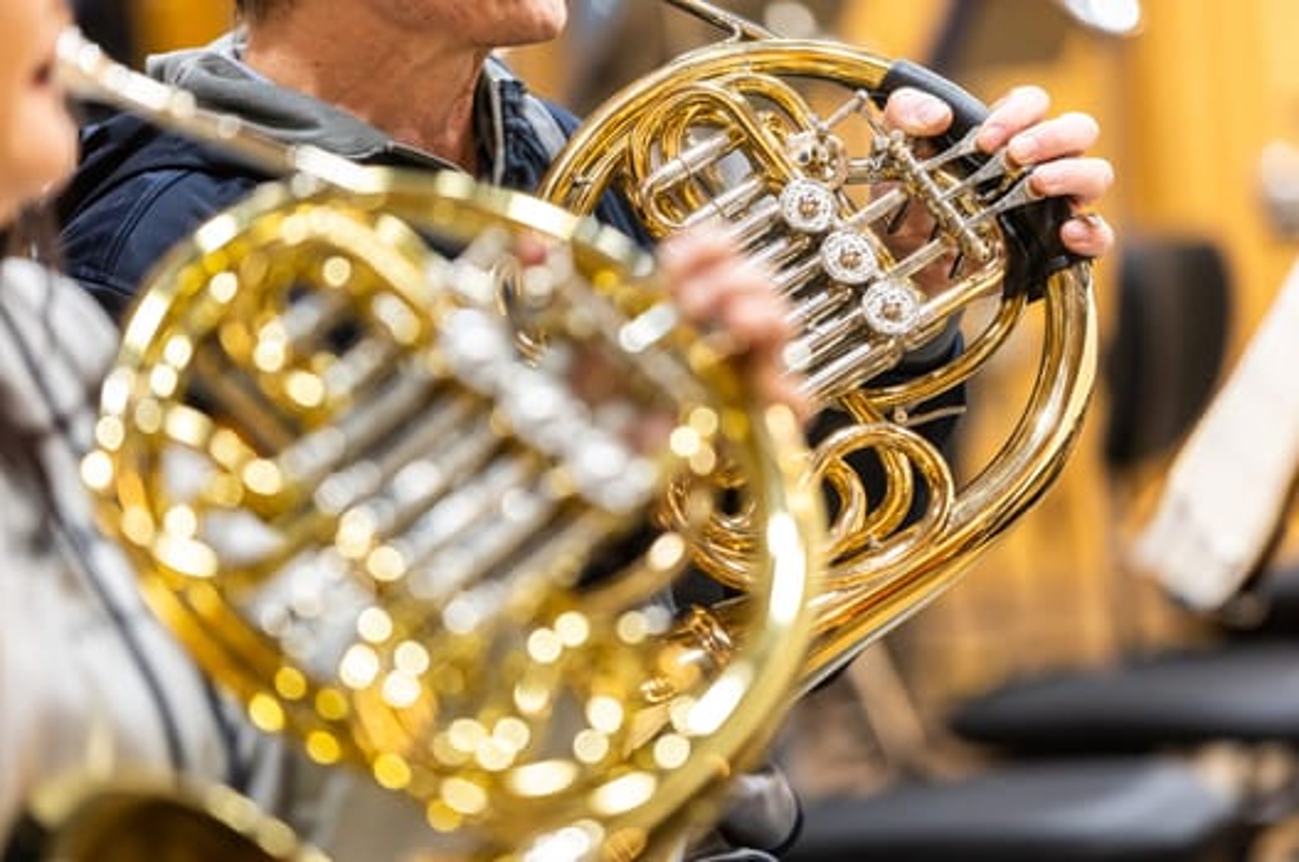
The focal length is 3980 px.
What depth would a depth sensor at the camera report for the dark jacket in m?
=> 2.29 metres
